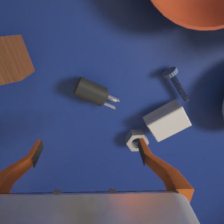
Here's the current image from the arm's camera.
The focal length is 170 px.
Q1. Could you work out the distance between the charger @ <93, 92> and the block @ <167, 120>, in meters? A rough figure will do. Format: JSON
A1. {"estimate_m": 0.11}

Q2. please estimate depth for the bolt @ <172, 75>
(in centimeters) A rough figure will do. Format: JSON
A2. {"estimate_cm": 22}

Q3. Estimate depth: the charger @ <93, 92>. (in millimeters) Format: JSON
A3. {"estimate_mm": 217}

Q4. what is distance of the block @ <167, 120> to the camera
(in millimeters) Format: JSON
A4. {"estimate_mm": 245}

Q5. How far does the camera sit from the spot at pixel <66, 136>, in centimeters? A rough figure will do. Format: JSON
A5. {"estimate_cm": 28}

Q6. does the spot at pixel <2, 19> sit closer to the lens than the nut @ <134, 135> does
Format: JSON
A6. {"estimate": true}

